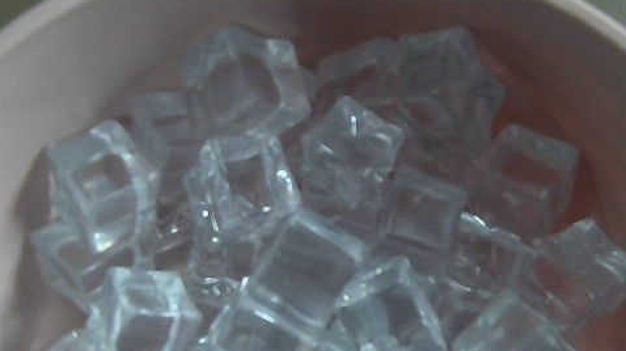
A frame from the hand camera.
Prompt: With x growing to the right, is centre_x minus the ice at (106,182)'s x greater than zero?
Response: yes

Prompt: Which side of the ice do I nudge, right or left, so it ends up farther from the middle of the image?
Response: right

